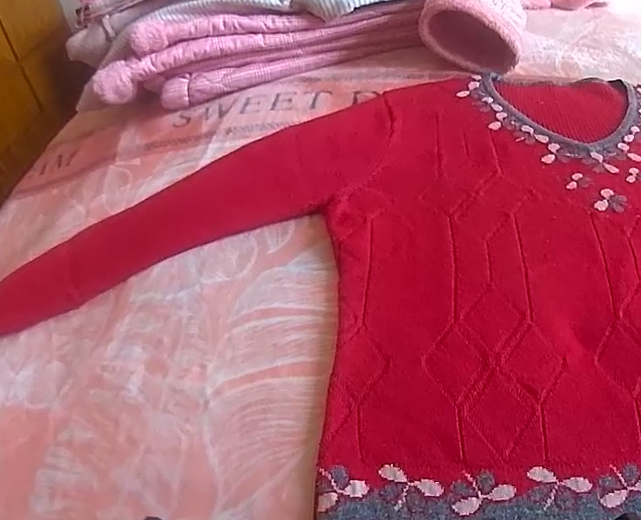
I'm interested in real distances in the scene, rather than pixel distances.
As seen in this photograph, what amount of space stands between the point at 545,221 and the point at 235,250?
0.770 ft

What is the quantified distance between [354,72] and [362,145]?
177mm

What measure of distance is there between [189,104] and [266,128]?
0.149 meters

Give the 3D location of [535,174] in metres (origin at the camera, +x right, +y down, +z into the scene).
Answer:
(0.174, -0.077, 0.413)

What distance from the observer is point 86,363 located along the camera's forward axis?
36.4 cm

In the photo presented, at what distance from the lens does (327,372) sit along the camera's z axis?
1.026 feet

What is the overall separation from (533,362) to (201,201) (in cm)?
31.2

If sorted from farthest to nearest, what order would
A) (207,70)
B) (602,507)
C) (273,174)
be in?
(207,70), (273,174), (602,507)

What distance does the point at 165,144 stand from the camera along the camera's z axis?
579 millimetres

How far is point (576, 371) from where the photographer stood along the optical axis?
27.5 centimetres

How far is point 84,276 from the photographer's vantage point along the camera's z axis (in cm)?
43.6

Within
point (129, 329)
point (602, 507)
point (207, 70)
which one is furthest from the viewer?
point (207, 70)

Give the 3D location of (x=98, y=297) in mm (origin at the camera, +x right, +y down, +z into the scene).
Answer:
(-186, 24, 416)

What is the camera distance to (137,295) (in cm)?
40.1

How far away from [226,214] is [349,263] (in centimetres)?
13.0

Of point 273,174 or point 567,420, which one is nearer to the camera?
point 567,420

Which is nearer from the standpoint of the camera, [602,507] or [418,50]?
[602,507]

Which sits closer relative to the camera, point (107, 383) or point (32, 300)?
point (107, 383)

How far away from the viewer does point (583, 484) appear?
228 millimetres

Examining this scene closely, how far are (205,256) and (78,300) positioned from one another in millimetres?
119

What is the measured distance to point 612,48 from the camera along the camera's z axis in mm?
592

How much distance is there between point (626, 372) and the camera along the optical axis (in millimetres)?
267

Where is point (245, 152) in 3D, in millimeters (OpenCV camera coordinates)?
(-74, -106, 509)
